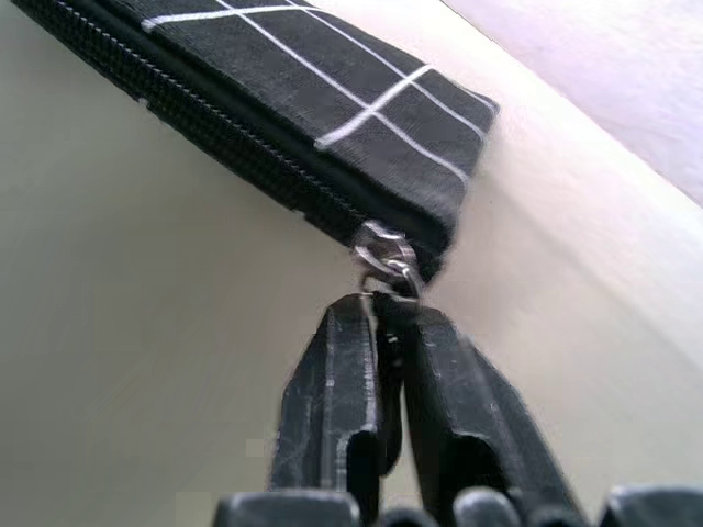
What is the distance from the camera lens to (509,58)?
0.190m

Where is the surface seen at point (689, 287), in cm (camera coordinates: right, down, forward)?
(12.4, 0.9, 15.4)

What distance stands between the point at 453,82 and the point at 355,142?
92 millimetres

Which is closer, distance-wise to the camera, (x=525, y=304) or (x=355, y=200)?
(x=355, y=200)

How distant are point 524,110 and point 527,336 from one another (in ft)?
0.317

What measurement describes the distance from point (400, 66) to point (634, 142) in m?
0.106

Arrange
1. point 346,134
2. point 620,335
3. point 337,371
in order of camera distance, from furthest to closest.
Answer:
point 620,335 → point 346,134 → point 337,371

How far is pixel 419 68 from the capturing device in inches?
6.15

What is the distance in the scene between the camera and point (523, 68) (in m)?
0.188

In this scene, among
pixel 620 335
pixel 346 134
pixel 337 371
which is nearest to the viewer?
pixel 337 371

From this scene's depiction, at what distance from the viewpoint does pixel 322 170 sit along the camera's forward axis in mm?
90

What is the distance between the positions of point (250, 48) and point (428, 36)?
112 mm

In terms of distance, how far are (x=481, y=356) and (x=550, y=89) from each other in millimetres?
159

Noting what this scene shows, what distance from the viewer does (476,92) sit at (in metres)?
0.180

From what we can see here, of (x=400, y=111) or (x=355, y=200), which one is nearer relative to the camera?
(x=355, y=200)

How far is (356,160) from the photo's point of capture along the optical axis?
0.302 feet

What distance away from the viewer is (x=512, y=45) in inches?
7.58

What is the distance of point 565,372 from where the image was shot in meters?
0.138

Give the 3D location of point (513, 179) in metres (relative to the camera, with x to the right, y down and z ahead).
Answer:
(0.064, -0.032, 0.165)

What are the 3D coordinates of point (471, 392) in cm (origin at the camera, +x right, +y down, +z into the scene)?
(1.9, 1.9, 6.4)

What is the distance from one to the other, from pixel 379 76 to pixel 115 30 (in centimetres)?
7.5

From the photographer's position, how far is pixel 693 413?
0.448 feet

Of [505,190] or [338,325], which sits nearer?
[338,325]
